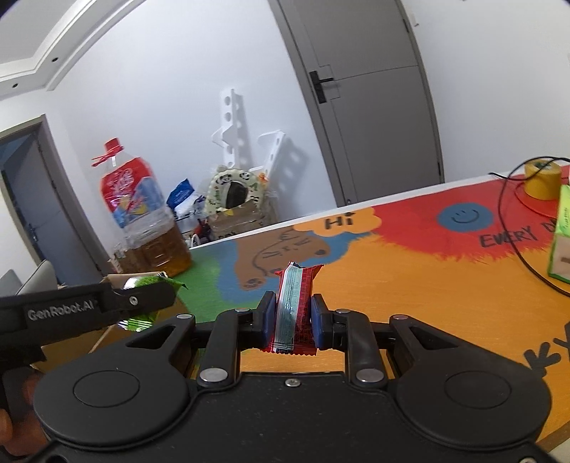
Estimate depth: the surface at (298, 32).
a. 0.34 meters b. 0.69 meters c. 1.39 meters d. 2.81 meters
c.
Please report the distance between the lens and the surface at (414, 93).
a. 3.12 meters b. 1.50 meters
b.
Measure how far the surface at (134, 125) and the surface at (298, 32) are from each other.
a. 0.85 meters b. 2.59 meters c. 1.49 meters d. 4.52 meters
c.
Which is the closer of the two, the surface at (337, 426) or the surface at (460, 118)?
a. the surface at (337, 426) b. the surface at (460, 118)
a.
